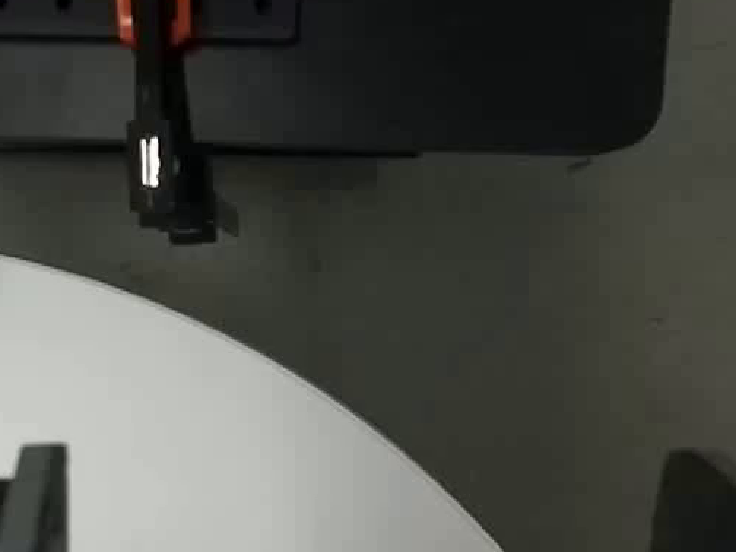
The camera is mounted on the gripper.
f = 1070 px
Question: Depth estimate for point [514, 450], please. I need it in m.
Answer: About 1.40 m.

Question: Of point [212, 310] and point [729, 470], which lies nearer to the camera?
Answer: Point [729, 470].

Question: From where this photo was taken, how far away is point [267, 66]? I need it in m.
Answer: About 0.53 m.

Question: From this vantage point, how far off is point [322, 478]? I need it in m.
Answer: About 0.56 m.

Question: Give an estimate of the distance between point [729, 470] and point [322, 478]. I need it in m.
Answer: About 0.41 m.

